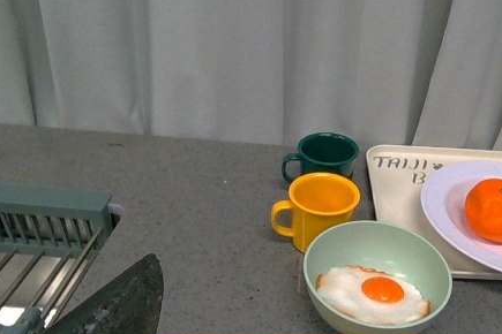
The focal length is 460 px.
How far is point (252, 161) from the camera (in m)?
0.684
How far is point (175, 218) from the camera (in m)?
0.562
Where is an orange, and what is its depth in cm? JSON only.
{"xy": [497, 204], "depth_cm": 51.6}
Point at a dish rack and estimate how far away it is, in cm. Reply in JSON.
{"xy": [21, 244], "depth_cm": 59.3}
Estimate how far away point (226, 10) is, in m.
0.612
